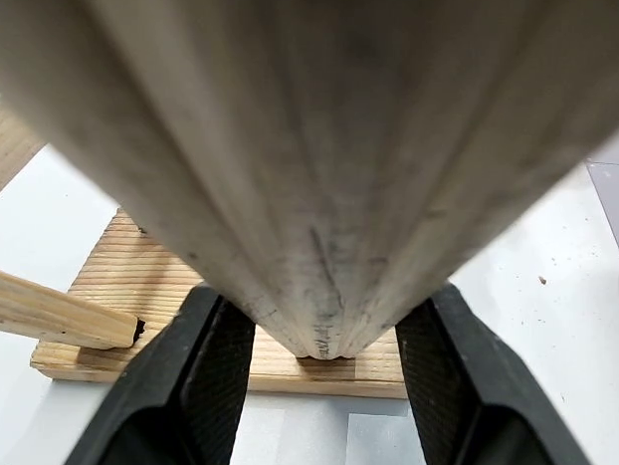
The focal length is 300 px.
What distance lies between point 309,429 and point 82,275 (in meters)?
0.181

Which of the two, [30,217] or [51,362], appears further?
[30,217]

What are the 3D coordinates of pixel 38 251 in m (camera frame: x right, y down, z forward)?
(-0.251, 0.018, 0.281)

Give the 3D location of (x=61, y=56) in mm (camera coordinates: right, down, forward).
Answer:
(-24, -17, 31)

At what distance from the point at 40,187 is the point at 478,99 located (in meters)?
0.444

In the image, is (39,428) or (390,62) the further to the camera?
(39,428)

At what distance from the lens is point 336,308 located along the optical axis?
6.7cm

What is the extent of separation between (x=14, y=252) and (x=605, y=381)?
469 millimetres

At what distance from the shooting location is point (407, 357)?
7.8cm

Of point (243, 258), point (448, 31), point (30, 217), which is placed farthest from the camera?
point (30, 217)

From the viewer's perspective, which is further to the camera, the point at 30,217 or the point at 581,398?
the point at 30,217

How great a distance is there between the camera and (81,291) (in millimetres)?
196

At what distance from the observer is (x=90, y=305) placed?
15.1 centimetres

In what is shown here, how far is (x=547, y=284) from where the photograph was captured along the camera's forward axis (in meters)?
0.205

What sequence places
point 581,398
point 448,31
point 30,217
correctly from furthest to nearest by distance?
1. point 30,217
2. point 581,398
3. point 448,31

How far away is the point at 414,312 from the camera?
0.075m

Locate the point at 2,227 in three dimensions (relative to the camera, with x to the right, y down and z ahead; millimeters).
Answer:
(-309, -5, 306)

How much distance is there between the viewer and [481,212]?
44mm

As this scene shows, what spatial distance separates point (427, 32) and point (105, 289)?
22.4 centimetres

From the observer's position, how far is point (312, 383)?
14.7 centimetres

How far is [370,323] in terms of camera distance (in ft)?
0.262
